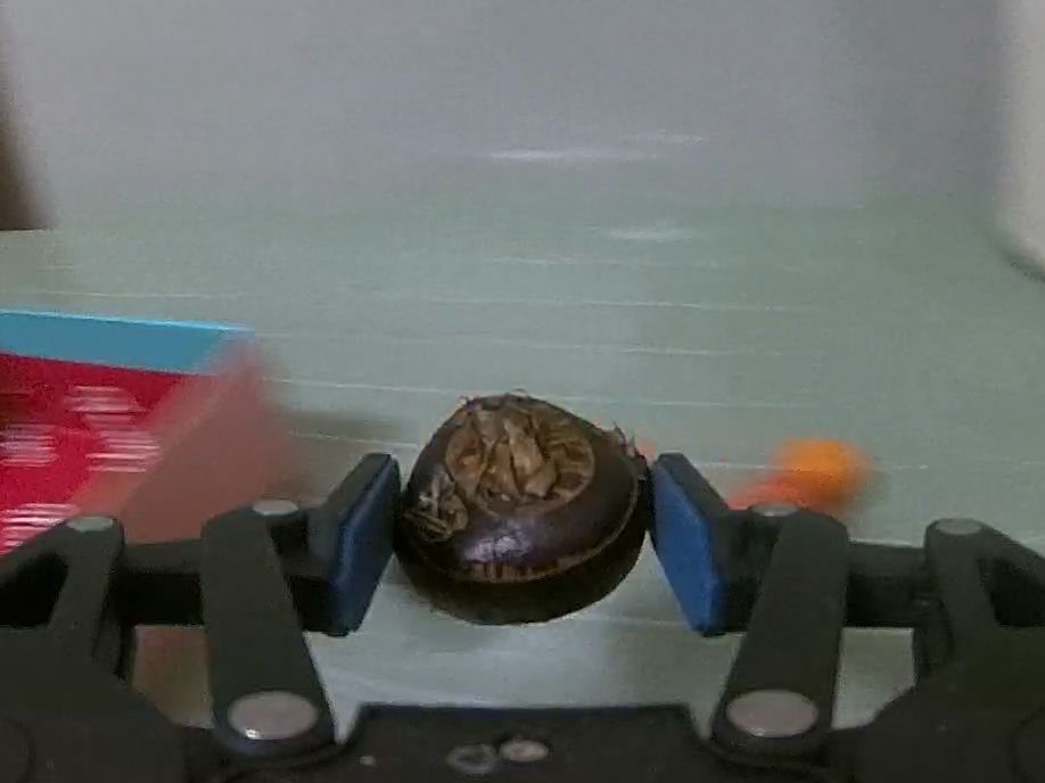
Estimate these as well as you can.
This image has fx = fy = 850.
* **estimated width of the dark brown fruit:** 3.6 centimetres
